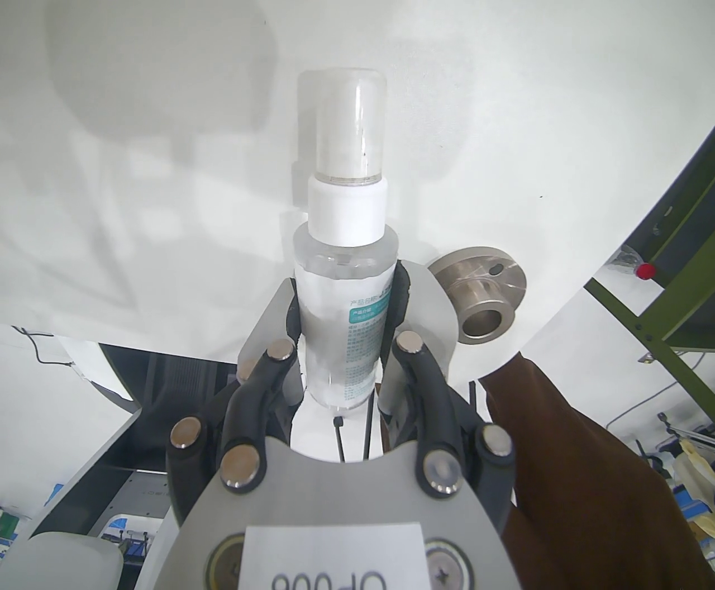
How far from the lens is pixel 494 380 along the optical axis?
0.53 m

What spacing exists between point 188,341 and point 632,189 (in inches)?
9.40

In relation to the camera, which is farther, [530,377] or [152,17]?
[530,377]

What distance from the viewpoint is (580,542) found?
272mm

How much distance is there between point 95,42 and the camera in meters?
0.07

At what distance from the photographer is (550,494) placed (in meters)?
0.33

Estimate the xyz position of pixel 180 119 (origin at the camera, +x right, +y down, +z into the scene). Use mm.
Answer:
(-60, -58, 90)

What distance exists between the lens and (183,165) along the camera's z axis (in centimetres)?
9.8

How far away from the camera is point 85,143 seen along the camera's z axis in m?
0.09

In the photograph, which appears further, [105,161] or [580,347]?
[580,347]

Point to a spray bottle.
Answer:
(346, 184)

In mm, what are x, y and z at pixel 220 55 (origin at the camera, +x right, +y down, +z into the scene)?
(-42, -74, 82)

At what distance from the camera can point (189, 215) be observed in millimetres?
110

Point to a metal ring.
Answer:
[482, 295]

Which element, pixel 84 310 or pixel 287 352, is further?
pixel 84 310

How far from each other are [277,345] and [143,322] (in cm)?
10.9

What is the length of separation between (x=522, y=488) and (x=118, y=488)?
2.574 ft

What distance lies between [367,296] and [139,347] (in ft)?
0.50

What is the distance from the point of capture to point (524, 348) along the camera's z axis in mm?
1163
